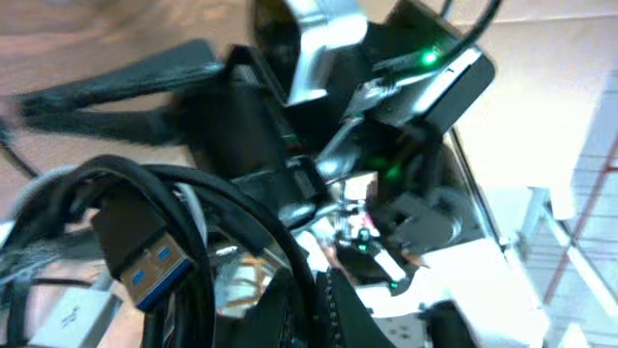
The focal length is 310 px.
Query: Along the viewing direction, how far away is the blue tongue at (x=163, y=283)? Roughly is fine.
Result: 102 millimetres
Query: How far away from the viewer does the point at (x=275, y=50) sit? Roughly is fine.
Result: 118 millimetres
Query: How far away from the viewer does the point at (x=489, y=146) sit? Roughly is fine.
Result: 790 millimetres
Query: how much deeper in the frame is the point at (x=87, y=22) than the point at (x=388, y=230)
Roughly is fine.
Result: 88 millimetres
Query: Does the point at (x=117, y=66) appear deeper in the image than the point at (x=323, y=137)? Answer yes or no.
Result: yes
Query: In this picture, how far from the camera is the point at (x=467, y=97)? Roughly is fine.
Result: 193 millimetres
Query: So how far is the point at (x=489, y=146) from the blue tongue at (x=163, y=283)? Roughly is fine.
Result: 857 millimetres
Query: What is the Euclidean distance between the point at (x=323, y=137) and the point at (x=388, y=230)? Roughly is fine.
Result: 108 millimetres
